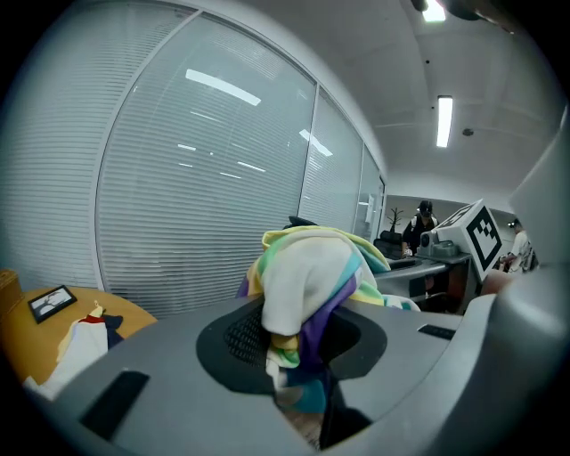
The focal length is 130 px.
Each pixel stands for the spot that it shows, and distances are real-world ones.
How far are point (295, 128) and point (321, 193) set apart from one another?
1.745ft

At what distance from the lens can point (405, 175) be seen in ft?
8.34

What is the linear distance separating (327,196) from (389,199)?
9.797 ft

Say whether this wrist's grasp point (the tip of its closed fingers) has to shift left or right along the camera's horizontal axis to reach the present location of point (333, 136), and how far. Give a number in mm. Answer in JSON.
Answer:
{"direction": "right", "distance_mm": 436}

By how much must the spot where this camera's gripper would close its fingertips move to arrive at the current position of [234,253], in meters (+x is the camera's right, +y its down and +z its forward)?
(-0.277, 0.086, 0.563)

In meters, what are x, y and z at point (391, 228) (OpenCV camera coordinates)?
(2.474, 0.034, 2.682)

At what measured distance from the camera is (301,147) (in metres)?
0.85

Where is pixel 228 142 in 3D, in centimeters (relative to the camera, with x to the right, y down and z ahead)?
(-27.3, -40.0, 55.0)

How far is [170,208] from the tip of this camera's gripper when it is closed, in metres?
0.60

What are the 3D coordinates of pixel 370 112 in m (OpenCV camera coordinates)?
(1.472, -2.006, 1.692)

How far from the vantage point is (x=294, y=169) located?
847 mm

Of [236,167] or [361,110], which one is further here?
[361,110]

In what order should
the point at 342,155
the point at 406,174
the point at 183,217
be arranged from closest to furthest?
the point at 183,217 < the point at 342,155 < the point at 406,174

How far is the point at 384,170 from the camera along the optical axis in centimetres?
254.1

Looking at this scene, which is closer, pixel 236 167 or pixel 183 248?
pixel 183 248

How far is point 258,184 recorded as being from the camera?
27.59 inches

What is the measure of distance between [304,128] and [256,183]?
0.57 m

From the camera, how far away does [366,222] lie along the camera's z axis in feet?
6.70

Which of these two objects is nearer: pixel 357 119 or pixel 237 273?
pixel 237 273

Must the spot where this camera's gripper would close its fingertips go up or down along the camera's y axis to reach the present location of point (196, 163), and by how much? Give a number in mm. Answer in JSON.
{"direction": "up", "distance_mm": 325}

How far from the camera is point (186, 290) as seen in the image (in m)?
0.53

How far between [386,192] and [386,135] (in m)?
1.40

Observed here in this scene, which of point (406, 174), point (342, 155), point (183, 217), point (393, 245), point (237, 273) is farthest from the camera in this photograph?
point (406, 174)

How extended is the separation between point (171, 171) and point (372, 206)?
8.798 ft

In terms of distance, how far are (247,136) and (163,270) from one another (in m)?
0.75

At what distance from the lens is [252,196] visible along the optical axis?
2.260ft

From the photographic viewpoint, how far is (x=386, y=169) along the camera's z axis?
2.65 meters
